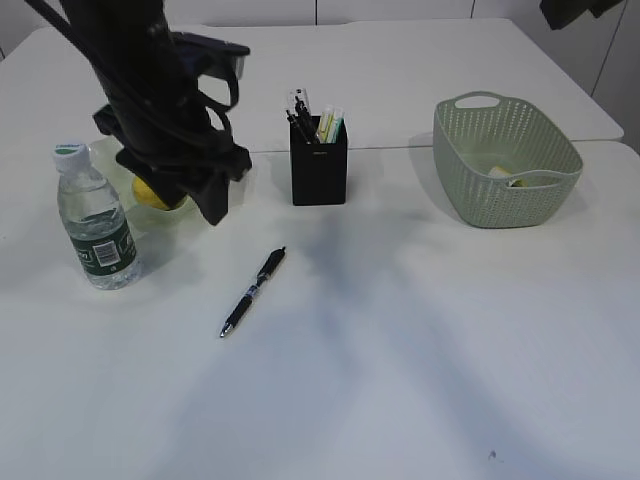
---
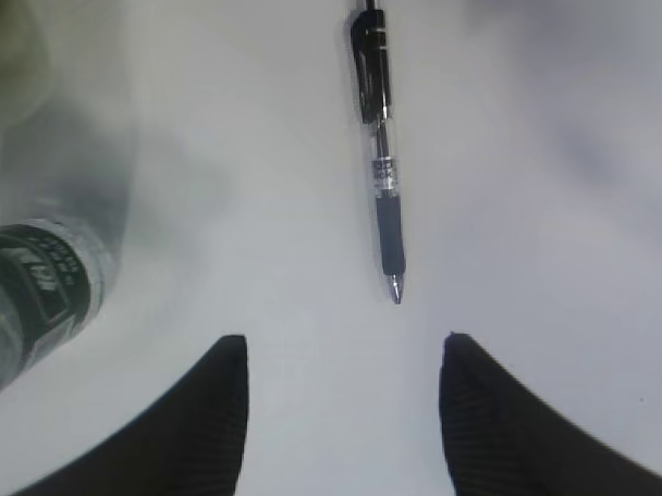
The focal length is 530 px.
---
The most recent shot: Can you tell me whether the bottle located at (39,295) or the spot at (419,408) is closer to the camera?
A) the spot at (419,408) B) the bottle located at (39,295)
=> B
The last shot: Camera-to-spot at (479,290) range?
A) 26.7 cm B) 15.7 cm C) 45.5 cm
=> A
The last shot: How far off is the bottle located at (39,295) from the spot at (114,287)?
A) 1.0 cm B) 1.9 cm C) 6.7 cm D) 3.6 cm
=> C
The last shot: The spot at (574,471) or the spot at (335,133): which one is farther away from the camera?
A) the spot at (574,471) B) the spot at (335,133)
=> B
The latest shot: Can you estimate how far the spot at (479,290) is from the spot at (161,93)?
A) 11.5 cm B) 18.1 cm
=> B
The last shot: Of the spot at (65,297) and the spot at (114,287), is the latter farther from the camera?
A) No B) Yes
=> B
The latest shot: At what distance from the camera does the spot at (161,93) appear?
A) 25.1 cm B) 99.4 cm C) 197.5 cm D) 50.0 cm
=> A
